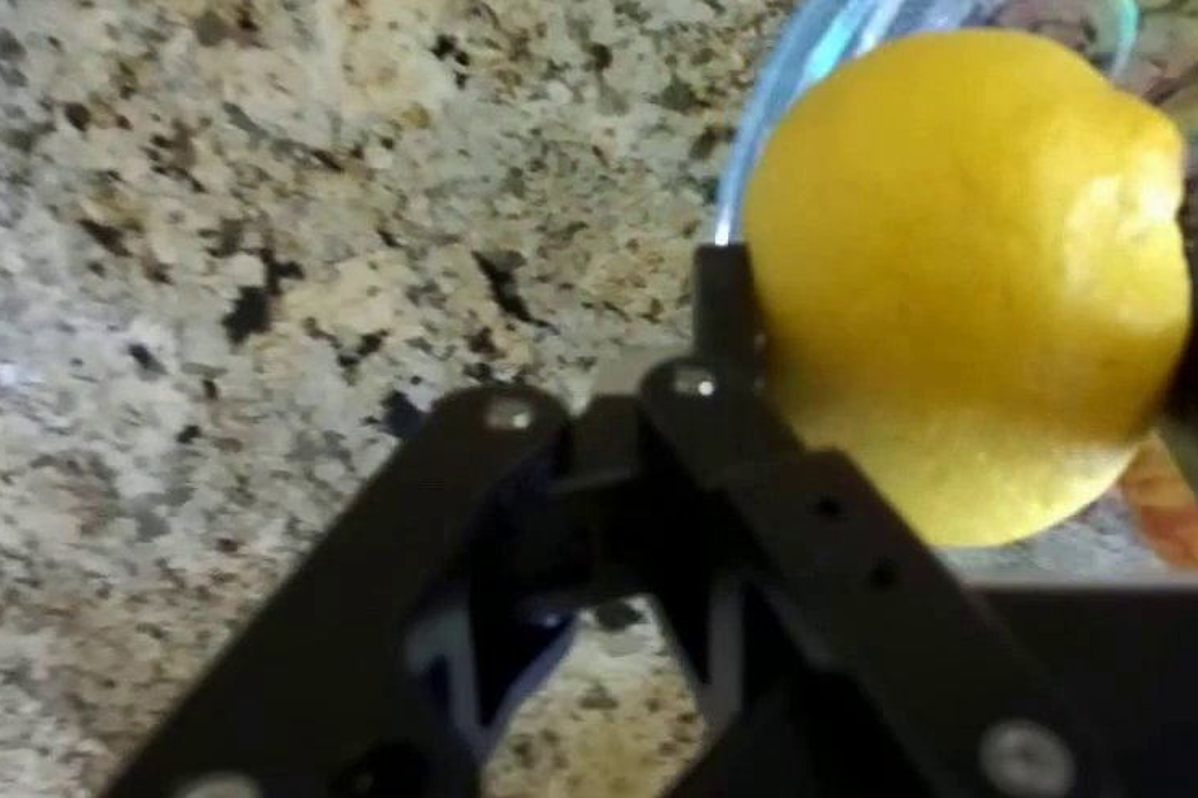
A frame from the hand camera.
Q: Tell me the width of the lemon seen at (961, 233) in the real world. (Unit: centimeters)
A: 5.3 cm
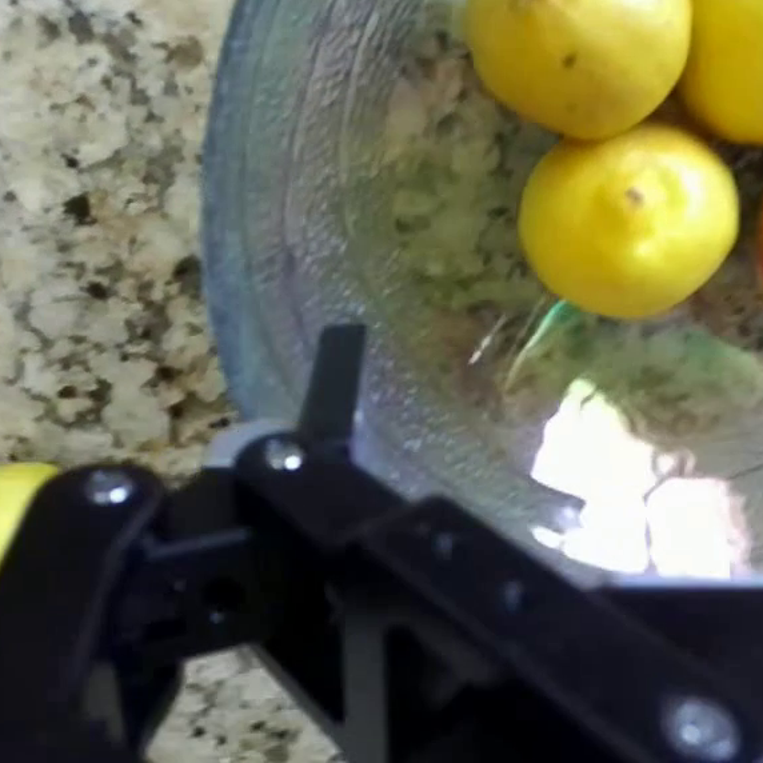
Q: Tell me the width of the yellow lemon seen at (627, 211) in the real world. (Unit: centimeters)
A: 6.4 cm
